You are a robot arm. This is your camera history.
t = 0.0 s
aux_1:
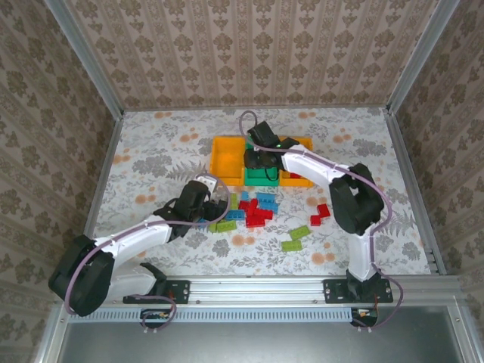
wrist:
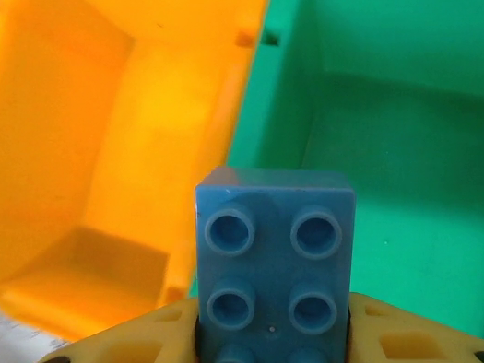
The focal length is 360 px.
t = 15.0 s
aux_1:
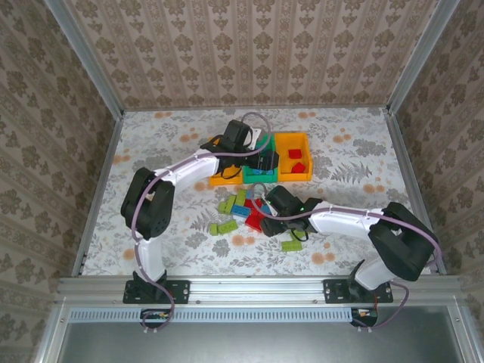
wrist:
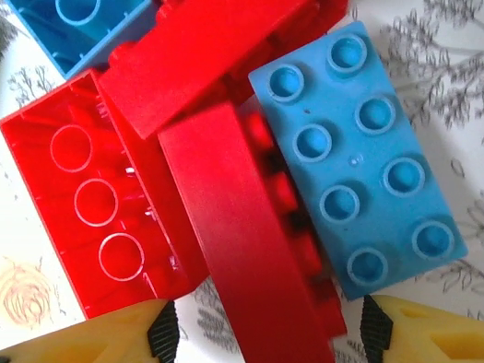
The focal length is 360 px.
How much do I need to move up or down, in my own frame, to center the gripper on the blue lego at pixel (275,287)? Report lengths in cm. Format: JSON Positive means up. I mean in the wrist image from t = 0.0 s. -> {"up_cm": 2.3}
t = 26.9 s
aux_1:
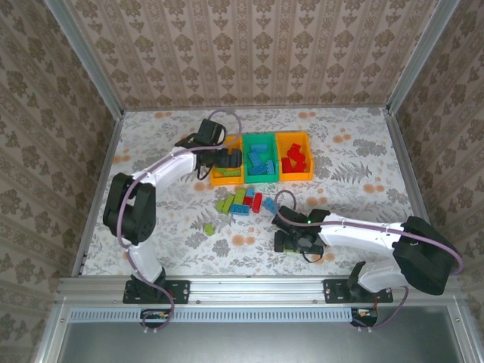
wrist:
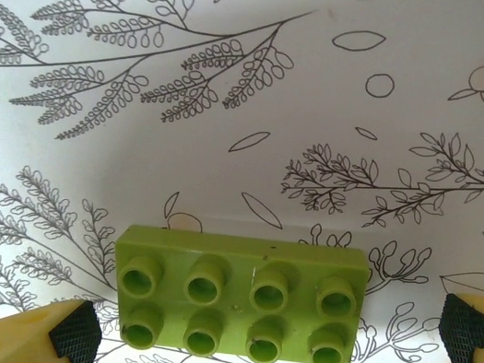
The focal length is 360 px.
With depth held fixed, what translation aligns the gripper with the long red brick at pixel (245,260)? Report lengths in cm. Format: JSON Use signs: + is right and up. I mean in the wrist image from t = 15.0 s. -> {"right_cm": -0.6, "up_cm": 1.9}
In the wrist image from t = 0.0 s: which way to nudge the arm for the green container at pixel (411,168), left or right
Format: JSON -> {"result": "right"}
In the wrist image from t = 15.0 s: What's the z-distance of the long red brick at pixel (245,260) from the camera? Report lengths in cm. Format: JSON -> {"result_cm": 8.3}
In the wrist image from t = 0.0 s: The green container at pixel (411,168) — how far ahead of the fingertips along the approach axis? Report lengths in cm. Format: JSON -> {"result_cm": 8.8}
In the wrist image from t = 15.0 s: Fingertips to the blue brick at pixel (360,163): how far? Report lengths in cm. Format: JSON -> {"result_cm": 4.5}
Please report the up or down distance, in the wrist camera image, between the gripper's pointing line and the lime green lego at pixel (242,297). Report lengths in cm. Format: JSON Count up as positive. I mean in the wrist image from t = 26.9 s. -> {"up_cm": 0.5}
